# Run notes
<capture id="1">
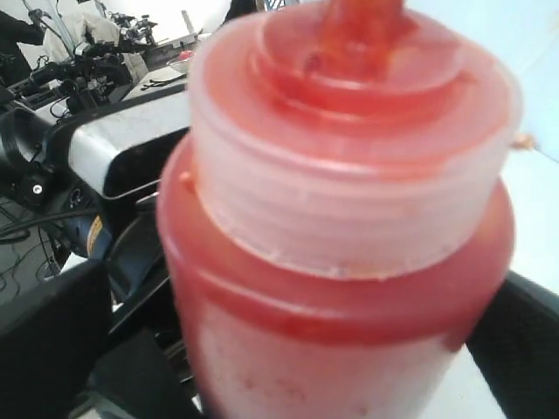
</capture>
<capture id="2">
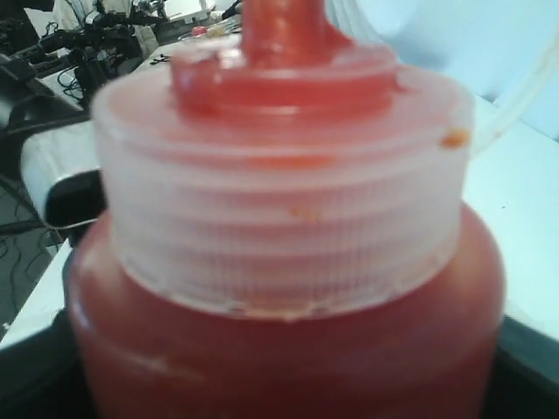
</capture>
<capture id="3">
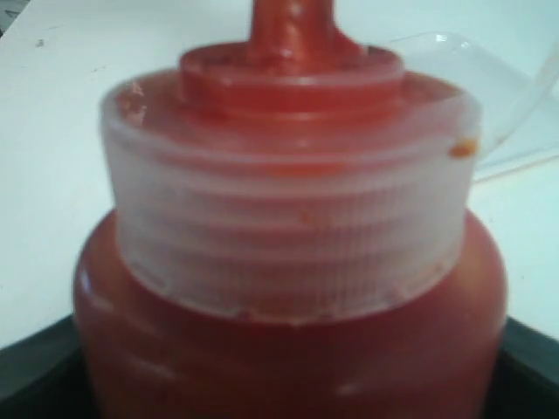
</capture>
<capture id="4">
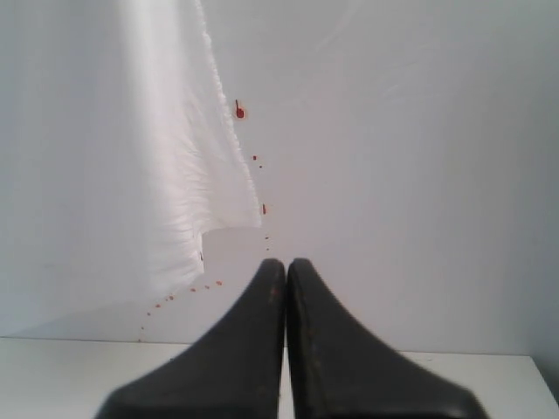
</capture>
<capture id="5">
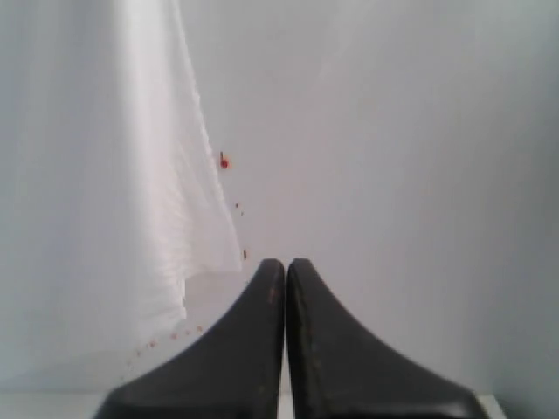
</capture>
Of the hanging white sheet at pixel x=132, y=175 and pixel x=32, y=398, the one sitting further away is pixel x=32, y=398.
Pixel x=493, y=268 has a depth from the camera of 618 mm.
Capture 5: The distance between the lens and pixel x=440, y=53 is 513 mm.
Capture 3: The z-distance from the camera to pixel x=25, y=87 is 435 mm.
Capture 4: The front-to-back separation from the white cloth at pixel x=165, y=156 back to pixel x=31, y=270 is 178 mm.
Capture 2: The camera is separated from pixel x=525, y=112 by 610 mm.
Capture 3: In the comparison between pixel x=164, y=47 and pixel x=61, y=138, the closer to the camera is pixel x=61, y=138.
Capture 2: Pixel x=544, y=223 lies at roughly 447 mm from the camera.
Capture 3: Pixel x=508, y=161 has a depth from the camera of 314 mm.
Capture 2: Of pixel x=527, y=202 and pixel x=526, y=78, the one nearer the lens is pixel x=527, y=202.
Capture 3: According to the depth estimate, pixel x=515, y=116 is 347 mm from the camera.
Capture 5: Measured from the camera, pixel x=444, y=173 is 570 mm away.
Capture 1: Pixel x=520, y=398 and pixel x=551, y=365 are 16 mm apart.
